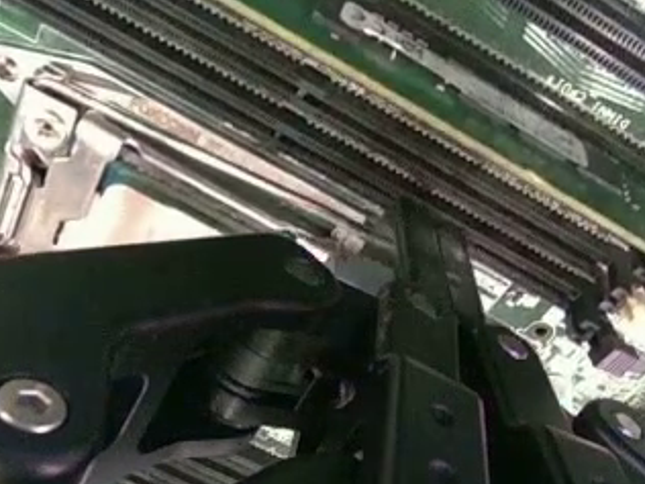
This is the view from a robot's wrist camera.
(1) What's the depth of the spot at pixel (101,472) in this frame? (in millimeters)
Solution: Looks like 95 millimeters.
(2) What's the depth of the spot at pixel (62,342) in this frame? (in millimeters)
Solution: Looks like 83 millimeters.
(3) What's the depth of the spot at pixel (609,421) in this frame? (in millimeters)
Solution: Looks like 117 millimeters.
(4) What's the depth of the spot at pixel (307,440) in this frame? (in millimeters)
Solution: Looks like 112 millimeters.
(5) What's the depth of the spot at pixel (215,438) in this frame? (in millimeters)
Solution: Looks like 108 millimeters.
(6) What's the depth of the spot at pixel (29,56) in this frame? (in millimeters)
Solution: Looks like 165 millimeters.
